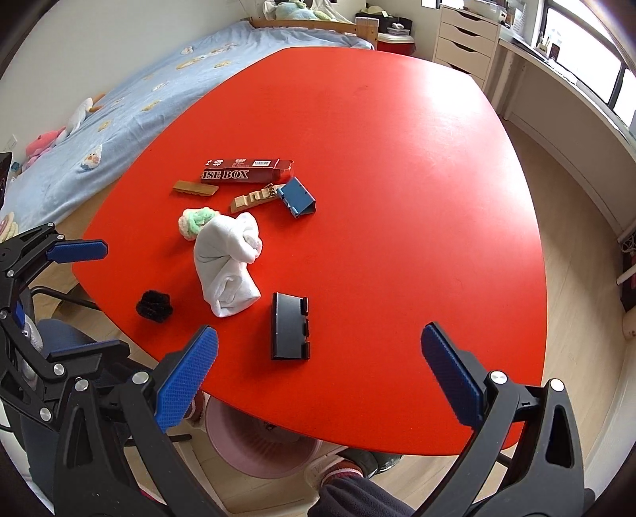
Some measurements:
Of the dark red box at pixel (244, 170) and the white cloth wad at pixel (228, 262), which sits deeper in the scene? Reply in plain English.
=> When the dark red box at pixel (244, 170) and the white cloth wad at pixel (228, 262) are compared by camera distance, the farther is the dark red box.
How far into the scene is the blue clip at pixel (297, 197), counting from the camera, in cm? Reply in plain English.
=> From the viewpoint of this photo, the blue clip at pixel (297, 197) is 18.7 cm away.
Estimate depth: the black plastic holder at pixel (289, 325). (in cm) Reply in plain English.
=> The estimated depth of the black plastic holder at pixel (289, 325) from the camera is 14.2 cm.
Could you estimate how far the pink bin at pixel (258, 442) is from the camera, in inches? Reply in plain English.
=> The range from the camera to the pink bin at pixel (258, 442) is 16.7 in.
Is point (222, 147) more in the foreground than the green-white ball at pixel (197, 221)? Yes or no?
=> No.
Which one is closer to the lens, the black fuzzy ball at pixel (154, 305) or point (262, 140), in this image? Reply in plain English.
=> Looking at the black fuzzy ball at pixel (154, 305) and point (262, 140), the camera sits closer to the black fuzzy ball at pixel (154, 305).
